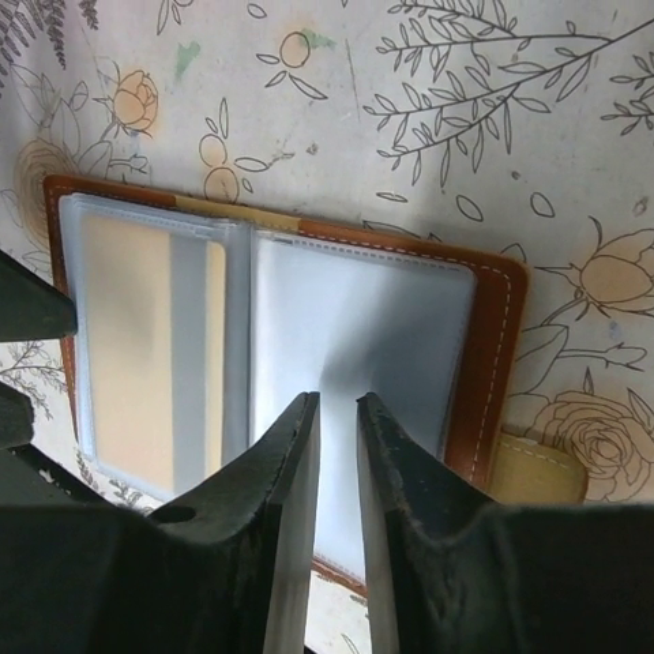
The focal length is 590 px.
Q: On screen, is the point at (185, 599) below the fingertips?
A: yes
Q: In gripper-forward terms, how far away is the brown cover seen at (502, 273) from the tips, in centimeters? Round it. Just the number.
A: 1
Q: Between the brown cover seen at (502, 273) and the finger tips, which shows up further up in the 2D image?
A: the brown cover seen at (502, 273)
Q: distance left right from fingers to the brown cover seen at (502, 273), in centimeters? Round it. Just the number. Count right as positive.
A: +4
